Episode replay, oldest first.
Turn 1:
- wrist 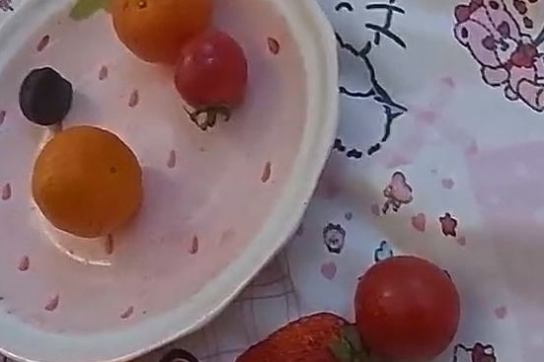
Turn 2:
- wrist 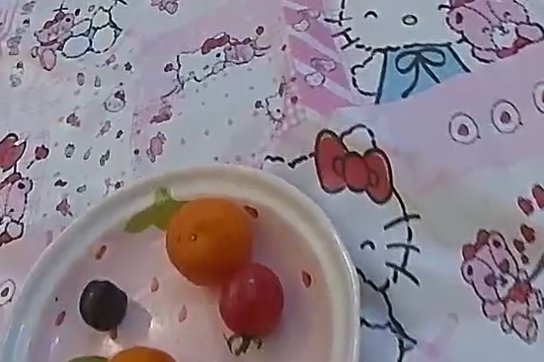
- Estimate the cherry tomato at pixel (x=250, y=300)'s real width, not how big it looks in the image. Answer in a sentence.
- Edge to edge, the cherry tomato at pixel (x=250, y=300) spans 3.3 cm.
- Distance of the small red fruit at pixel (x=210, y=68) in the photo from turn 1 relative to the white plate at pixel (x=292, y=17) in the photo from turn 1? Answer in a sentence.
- The 3D distance between the white plate at pixel (x=292, y=17) in the photo from turn 1 and the small red fruit at pixel (x=210, y=68) in the photo from turn 1 comes to 3.8 cm.
